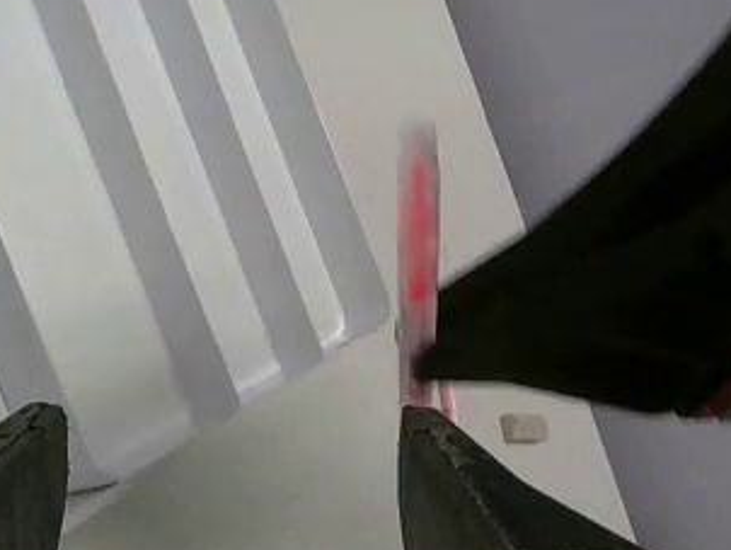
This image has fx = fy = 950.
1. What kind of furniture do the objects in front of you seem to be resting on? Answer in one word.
Table
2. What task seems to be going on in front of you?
Moving a pink, pen-like object
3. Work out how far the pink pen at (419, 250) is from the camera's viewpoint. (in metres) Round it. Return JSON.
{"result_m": 0.24}
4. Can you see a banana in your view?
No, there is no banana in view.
